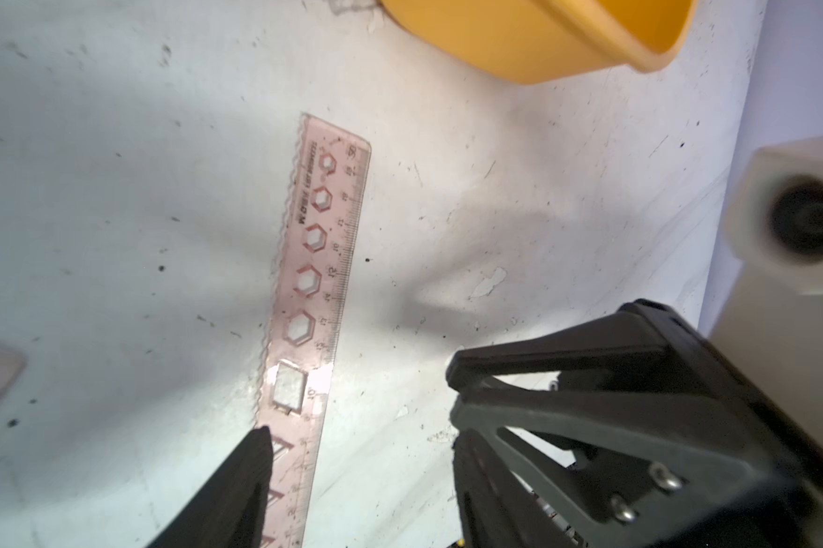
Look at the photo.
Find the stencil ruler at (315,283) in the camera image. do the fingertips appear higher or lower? Lower
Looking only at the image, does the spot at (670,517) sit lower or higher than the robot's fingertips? Lower
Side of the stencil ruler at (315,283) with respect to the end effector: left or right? Left
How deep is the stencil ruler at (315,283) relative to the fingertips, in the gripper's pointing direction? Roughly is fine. 5 centimetres
